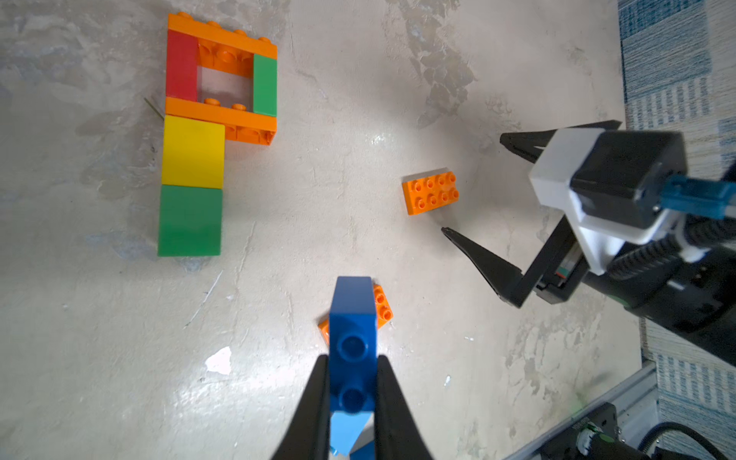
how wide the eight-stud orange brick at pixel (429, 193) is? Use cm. 3.1 cm
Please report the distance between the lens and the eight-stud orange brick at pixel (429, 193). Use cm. 26.2 cm
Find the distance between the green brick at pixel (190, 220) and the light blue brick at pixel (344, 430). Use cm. 18.3 cm
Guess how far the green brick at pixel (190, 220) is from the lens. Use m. 0.151 m
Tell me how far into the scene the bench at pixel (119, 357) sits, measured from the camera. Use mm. 157 mm
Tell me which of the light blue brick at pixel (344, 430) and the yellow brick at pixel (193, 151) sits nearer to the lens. the yellow brick
